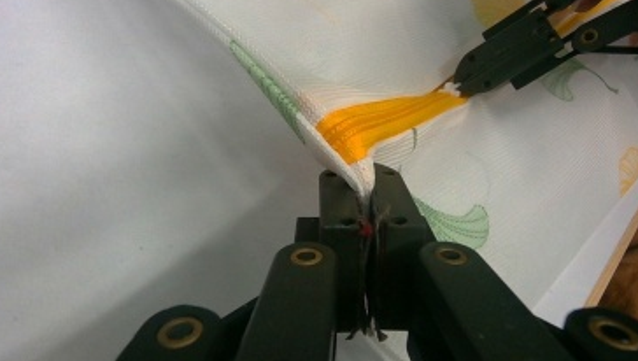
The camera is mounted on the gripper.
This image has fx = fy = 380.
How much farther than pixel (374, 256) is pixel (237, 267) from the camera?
3.2 cm
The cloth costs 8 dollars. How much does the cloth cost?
The cloth costs 8 dollars.
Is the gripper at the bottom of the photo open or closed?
It is closed, pinching a piece of fabric.
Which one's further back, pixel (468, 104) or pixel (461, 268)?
pixel (468, 104)
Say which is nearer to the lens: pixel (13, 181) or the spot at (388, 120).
pixel (13, 181)
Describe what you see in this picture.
Two dark mechanical grippers are holding a white cloth with green and orange patterns over a pale surface.
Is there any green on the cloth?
Yes, there is.
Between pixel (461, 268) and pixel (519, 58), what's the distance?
12.8 cm
